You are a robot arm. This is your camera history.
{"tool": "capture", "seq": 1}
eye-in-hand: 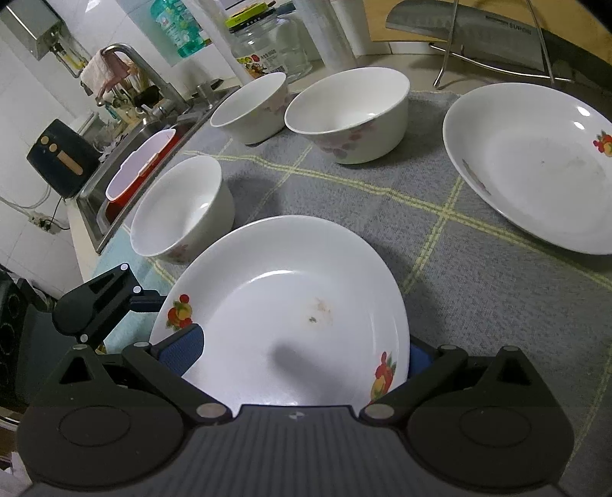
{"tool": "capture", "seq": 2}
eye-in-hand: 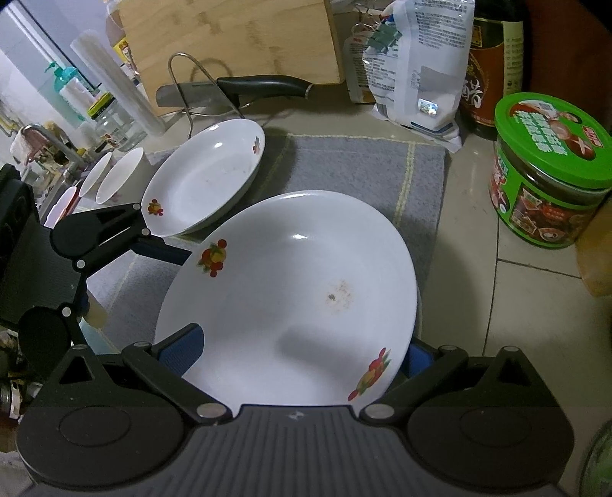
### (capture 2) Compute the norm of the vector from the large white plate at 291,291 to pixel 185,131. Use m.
0.419

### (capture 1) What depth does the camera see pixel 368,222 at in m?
0.197

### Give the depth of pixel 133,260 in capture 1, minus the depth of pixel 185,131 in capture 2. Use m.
-0.136

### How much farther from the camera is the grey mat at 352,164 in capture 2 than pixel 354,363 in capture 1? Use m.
0.115

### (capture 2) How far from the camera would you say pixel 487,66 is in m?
0.150

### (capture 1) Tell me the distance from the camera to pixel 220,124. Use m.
0.309

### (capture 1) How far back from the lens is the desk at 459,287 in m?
0.146

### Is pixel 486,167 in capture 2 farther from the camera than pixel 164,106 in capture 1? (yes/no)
no

